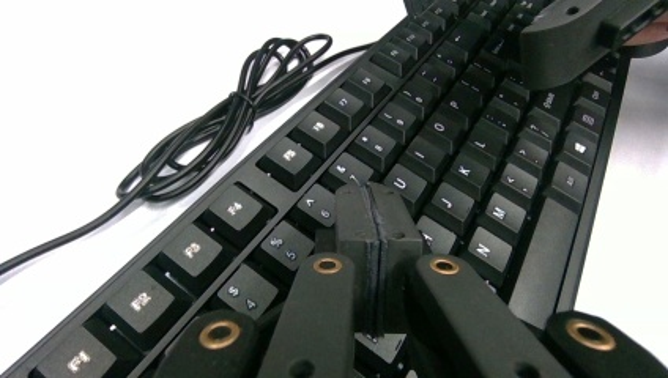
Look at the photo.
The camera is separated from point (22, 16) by 18.7 centimeters.
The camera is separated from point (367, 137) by 14.1 centimeters.
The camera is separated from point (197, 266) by 10.3 centimeters.
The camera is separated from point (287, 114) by 17.2 centimeters.
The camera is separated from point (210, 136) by 15.4 centimeters.
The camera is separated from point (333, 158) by 13.6 centimeters.
